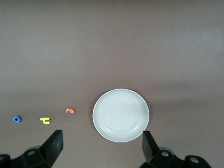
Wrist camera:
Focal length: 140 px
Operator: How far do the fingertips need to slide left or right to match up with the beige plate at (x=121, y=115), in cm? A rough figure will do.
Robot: From here, 4 centimetres to the right.
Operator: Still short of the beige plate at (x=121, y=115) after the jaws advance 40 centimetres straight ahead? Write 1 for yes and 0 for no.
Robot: 0
